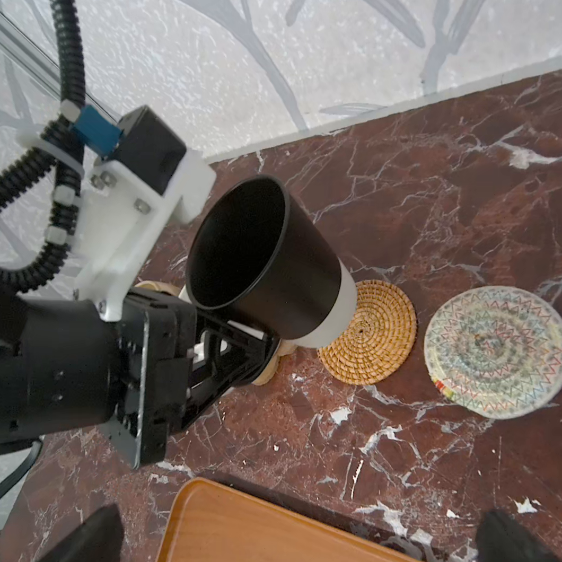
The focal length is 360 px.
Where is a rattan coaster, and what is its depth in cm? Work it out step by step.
Location: (368, 351)
Opposite edges: (345, 382), (400, 289)
Size in the image = sqrt((400 - 345)**2 + (382 - 289)**2) = 108 px
Actual size ~ 10.3 cm
Depth = focal length * actual size / size in the image = 360 * 10.3 / 108 = 34.3 cm
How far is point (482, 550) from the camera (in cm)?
9.2
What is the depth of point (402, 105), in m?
0.480
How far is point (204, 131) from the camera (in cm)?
67.2
